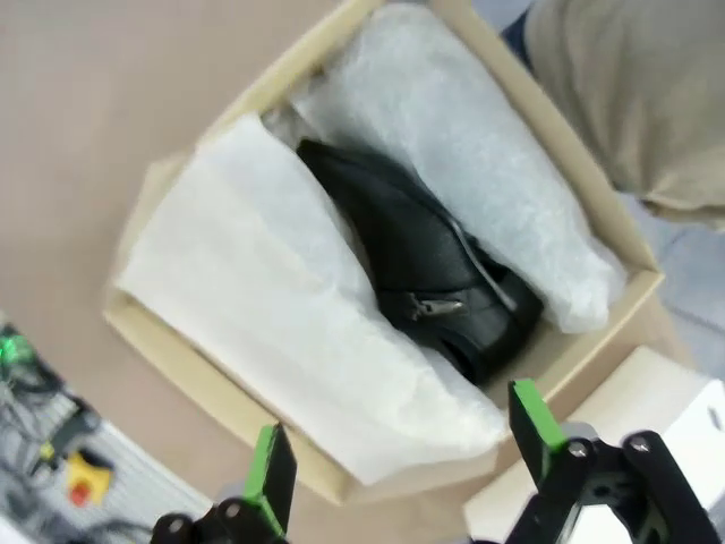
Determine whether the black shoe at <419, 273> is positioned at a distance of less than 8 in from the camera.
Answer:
no
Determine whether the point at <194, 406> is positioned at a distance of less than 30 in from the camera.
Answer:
yes
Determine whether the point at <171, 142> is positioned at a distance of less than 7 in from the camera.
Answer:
no
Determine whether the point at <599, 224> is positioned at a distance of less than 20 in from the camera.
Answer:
yes
